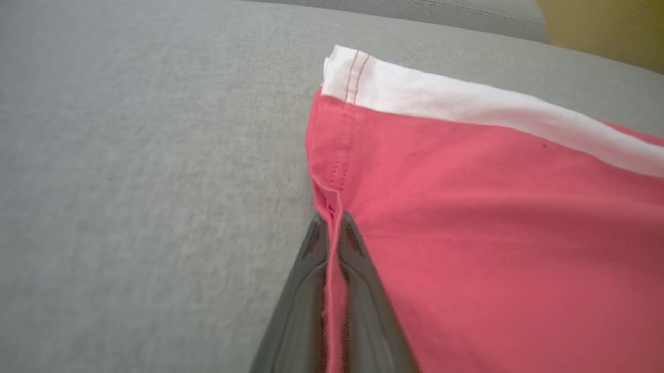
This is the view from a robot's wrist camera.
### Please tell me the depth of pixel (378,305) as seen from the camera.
Maybe 6.2 cm.

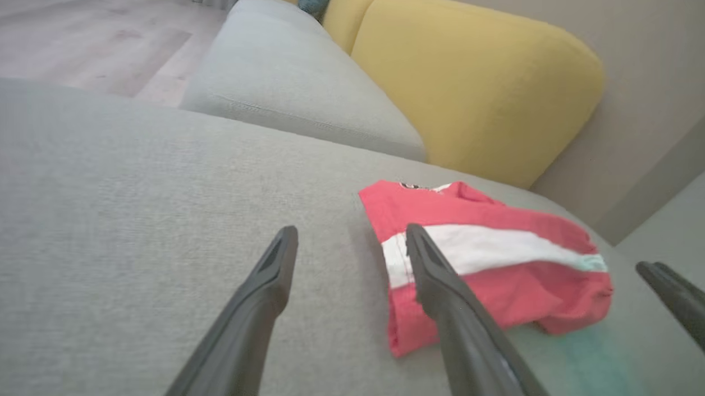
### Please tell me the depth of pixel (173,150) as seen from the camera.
Maybe 25.9 cm.

